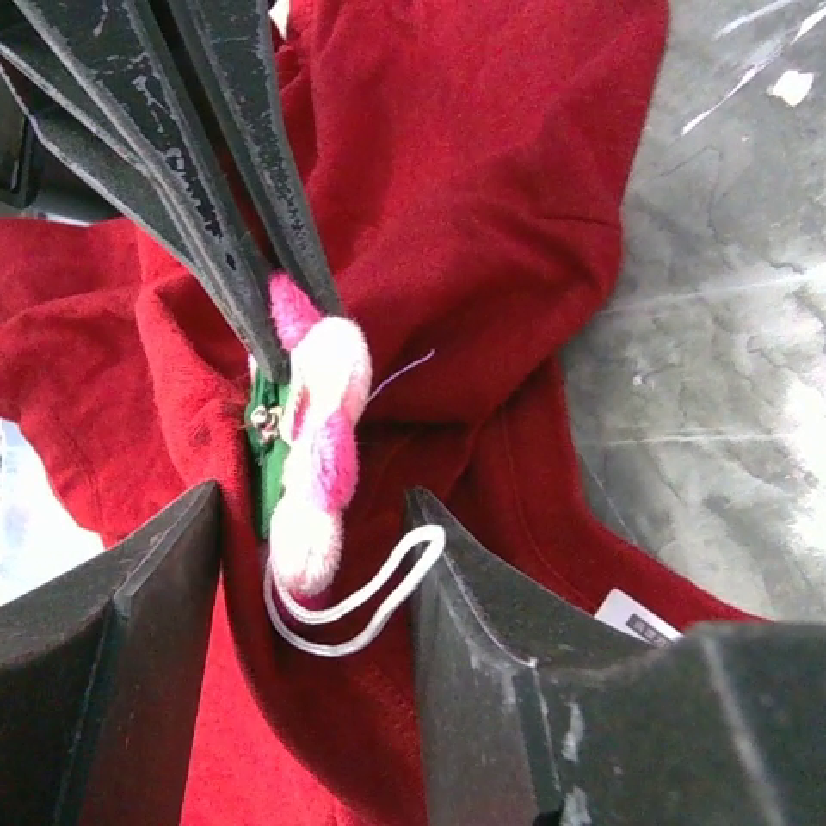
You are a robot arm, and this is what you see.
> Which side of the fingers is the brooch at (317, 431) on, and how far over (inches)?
0.1 in to the right
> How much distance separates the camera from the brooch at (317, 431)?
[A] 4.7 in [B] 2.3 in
A
